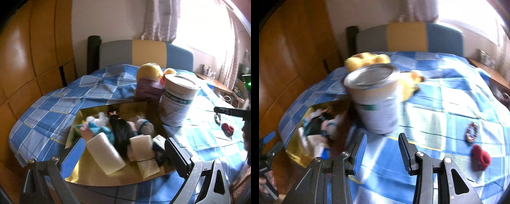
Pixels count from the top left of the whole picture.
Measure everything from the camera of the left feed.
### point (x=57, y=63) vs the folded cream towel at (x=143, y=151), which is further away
Point (x=57, y=63)

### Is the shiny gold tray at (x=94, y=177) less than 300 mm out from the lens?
Yes

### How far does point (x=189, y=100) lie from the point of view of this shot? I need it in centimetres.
Approximately 25.9 cm

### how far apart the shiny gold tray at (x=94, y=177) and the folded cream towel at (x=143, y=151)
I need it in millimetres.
Approximately 149 mm

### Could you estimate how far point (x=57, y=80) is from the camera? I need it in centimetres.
Approximately 92.6 cm

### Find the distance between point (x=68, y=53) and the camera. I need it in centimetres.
Approximately 100.8 cm

